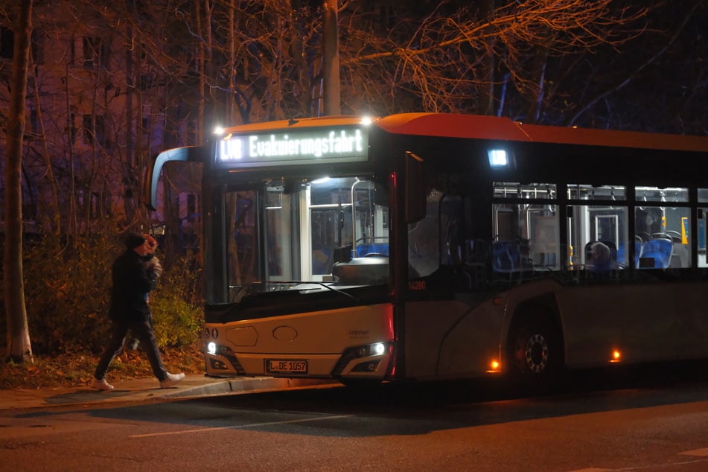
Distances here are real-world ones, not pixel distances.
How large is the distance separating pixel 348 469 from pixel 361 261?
3.90 meters

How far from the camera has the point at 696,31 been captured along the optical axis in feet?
104

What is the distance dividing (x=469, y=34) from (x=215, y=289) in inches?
361

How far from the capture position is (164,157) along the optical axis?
12359 mm

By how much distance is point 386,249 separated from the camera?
38.3ft

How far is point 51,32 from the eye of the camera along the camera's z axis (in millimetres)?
24531

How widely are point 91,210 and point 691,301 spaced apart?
26.4 meters

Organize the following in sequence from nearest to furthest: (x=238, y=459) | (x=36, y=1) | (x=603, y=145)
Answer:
(x=238, y=459), (x=603, y=145), (x=36, y=1)

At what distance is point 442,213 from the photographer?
39.9 ft

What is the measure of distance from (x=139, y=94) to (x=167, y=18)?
1919 mm

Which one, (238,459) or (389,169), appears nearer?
(238,459)

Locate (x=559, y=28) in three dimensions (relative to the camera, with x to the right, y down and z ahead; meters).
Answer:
(3.79, -3.82, 20.16)

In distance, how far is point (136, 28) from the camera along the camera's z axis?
19812 millimetres

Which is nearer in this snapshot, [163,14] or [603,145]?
[603,145]

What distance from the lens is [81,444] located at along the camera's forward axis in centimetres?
959

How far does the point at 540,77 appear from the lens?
1097 inches

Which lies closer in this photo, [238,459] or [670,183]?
[238,459]

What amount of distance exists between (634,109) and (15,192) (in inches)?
952

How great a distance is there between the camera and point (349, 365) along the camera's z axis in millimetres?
11641

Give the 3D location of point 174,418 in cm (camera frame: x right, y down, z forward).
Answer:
(-188, 191, 1146)

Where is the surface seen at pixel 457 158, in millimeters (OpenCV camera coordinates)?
(1174, -883, 12406)

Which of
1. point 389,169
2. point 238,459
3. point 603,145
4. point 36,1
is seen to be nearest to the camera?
point 238,459

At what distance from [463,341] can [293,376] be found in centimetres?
194
